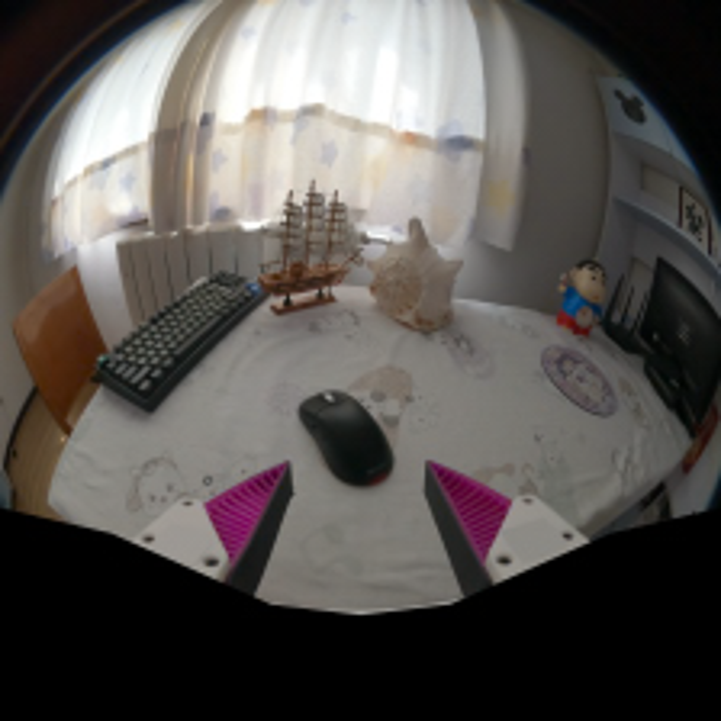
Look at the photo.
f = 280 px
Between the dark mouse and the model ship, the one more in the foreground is the dark mouse.
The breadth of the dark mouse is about 2.3 inches.
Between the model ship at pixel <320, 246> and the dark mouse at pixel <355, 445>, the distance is 13.9 inches.
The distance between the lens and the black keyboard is 11.9 inches.
